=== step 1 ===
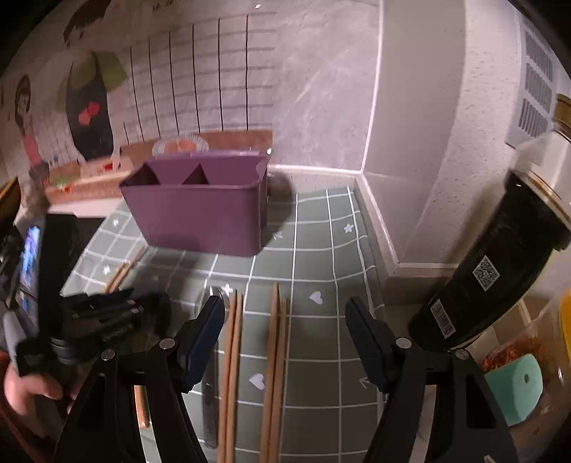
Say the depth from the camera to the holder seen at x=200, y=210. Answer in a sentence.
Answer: The estimated depth of the holder seen at x=200, y=210 from the camera is 22cm.
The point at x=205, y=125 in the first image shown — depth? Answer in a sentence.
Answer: Along the camera's viewing axis, the point at x=205, y=125 in the first image shown is 30cm out.
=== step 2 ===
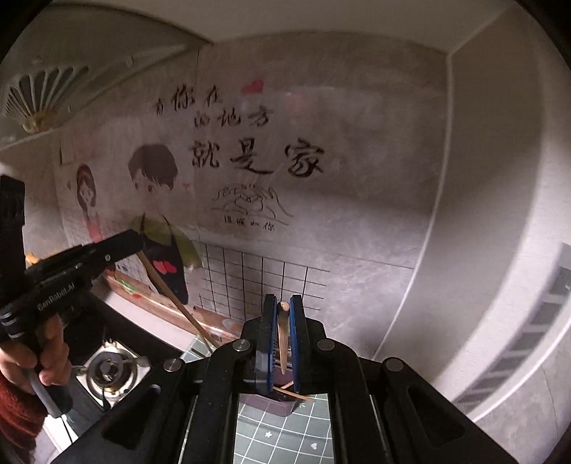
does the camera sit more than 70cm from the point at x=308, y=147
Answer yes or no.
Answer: No
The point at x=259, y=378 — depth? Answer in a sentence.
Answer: Relative to the camera, the point at x=259, y=378 sits at a depth of 6cm.
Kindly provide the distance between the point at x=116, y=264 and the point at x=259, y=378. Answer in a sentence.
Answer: The actual distance between the point at x=116, y=264 and the point at x=259, y=378 is close to 77cm.
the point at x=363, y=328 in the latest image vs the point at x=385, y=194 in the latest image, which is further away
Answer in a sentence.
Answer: Between the point at x=385, y=194 in the latest image and the point at x=363, y=328 in the latest image, the one that lies farther from the camera is the point at x=363, y=328 in the latest image.
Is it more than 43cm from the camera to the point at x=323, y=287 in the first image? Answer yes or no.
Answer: No
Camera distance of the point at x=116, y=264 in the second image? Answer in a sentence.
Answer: The point at x=116, y=264 in the second image appears at a camera distance of 59cm.
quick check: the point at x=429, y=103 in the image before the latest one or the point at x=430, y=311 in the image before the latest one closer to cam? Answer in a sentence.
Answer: Between the point at x=430, y=311 in the image before the latest one and the point at x=429, y=103 in the image before the latest one, the nearer to the camera turns out to be the point at x=429, y=103 in the image before the latest one.
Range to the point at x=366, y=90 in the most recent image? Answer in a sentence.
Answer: The estimated depth of the point at x=366, y=90 in the most recent image from the camera is 24cm.
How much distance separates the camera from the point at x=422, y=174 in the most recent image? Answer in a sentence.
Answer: The image puts the point at x=422, y=174 in the most recent image at a depth of 26cm.
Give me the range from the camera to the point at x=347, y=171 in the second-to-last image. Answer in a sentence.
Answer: From the lens, the point at x=347, y=171 in the second-to-last image is about 34cm away.
